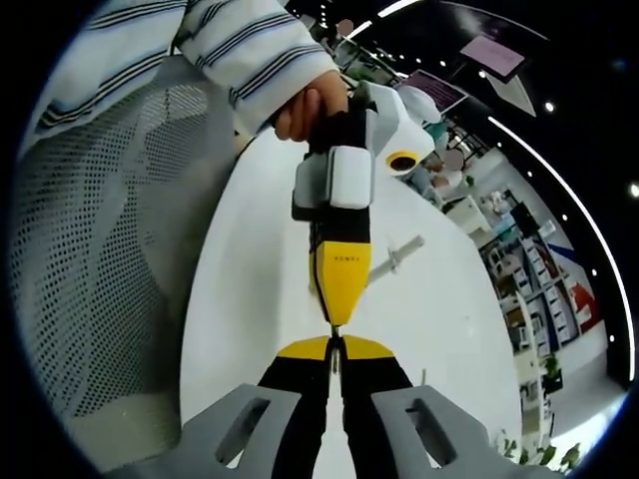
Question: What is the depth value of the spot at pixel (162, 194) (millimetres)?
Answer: I'd estimate 135 millimetres.

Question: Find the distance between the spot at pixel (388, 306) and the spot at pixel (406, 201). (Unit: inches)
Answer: The distance is about 16.0 inches.

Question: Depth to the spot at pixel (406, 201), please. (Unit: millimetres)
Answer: 602 millimetres.

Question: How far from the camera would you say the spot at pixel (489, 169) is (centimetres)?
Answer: I'd say 415.1 centimetres.

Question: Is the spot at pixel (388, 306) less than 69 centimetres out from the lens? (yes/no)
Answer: Yes.

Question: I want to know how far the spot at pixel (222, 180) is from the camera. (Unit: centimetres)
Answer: Estimated at 24.8 centimetres.

